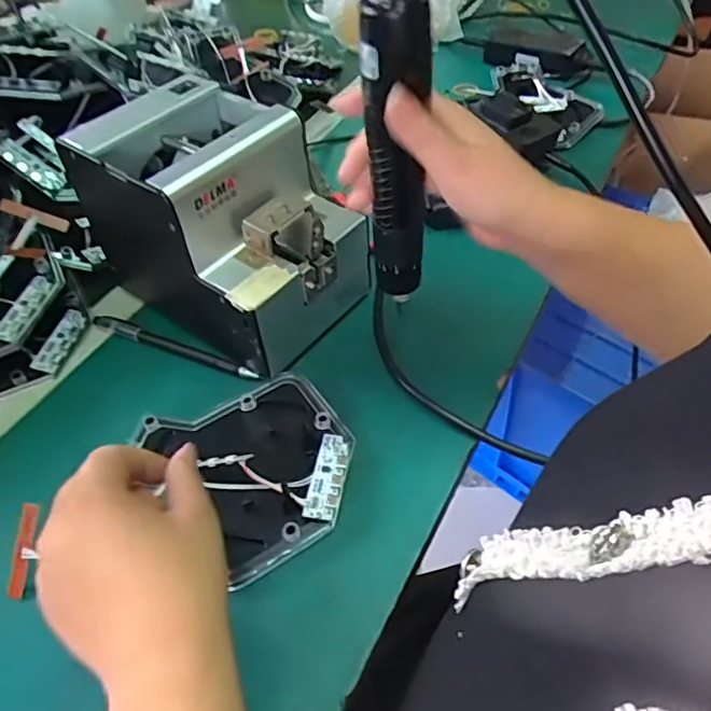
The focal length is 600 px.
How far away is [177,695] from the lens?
0.228 m

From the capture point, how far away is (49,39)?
615mm

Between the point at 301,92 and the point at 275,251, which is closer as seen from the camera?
the point at 275,251

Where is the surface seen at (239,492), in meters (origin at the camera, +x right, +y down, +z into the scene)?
(-0.075, 0.089, 0.387)

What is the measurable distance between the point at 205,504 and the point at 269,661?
0.335ft

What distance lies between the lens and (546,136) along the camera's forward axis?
1.937 ft

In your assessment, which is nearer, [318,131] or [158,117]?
[158,117]

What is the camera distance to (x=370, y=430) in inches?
15.95

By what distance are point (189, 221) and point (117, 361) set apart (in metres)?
0.153

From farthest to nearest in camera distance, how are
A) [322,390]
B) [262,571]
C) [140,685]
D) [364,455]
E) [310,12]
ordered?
[310,12]
[322,390]
[364,455]
[262,571]
[140,685]

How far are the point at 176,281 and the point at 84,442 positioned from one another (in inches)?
6.16

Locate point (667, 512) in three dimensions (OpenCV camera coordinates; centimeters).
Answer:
(9.6, 4.8, 18.5)

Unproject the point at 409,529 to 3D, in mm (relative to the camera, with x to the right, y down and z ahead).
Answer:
(34, 108, 371)

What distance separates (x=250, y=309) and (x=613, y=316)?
23.2cm

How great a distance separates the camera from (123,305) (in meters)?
0.518

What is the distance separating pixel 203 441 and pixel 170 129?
0.236m

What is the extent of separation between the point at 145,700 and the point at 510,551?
0.149 m

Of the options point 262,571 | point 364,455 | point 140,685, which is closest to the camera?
point 140,685

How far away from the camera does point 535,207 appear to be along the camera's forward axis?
0.357 meters

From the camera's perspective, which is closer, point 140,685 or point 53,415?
point 140,685

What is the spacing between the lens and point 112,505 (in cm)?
26.4

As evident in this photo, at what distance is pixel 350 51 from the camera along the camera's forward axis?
2.799ft

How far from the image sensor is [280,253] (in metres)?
0.422
